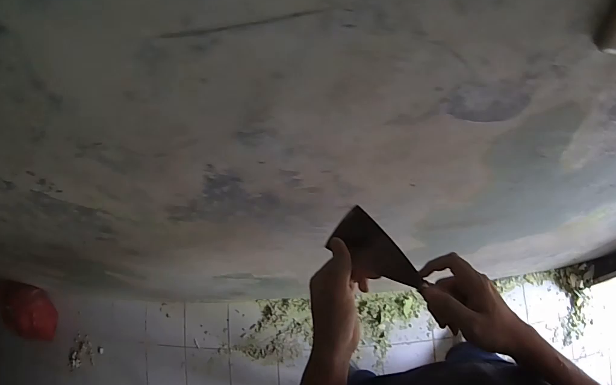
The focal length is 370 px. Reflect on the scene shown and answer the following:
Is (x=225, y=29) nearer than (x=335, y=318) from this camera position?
Yes

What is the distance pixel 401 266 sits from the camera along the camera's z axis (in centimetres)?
40.3

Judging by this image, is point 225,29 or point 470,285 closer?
point 225,29

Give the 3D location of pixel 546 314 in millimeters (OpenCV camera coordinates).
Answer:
(1028, 544, 1311)

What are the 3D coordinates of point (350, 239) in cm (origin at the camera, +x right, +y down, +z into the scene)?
(4.8, 5.3, 41.9)

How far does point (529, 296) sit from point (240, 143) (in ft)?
4.94

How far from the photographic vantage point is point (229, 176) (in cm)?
44.3

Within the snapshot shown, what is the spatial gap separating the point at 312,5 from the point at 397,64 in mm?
86

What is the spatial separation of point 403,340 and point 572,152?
1214 mm

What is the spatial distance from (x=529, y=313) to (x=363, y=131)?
144.0 centimetres

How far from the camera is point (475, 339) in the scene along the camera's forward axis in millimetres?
346

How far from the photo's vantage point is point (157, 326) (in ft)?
5.10

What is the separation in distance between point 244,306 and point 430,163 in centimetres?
129.9

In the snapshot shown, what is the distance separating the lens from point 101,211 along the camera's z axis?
548 millimetres

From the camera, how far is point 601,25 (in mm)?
194

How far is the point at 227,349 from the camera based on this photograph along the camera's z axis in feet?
4.83

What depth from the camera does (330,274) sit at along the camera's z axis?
42.2 cm

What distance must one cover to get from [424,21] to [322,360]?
0.36 metres

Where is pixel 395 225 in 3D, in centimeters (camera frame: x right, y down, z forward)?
(15.7, 6.1, 65.6)

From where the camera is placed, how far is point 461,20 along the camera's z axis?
21.9 cm
